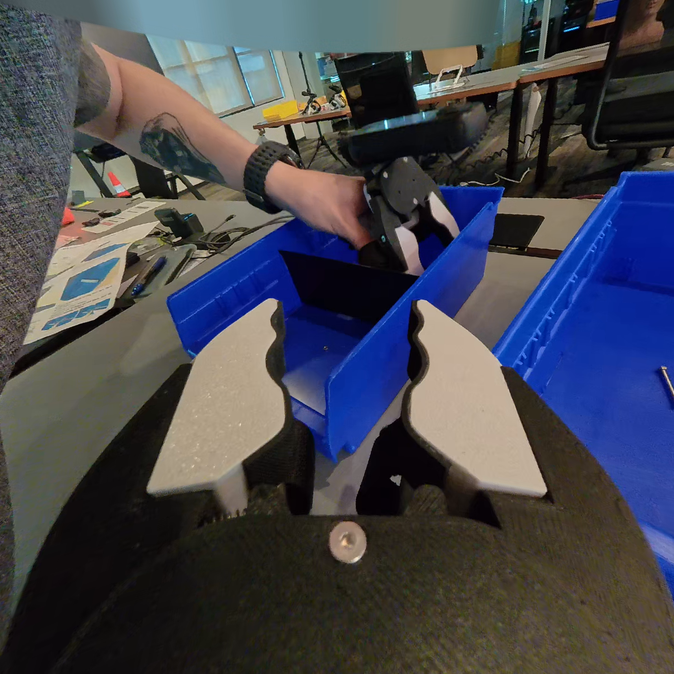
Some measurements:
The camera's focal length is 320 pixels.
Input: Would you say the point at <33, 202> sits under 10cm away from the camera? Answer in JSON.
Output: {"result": false}
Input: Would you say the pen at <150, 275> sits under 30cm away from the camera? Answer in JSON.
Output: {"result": false}
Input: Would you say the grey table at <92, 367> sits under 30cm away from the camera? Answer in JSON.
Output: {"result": false}
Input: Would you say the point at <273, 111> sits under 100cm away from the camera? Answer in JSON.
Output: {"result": false}
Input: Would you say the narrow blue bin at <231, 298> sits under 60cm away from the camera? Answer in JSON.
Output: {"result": true}
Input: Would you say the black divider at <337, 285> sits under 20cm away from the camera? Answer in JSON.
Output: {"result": false}
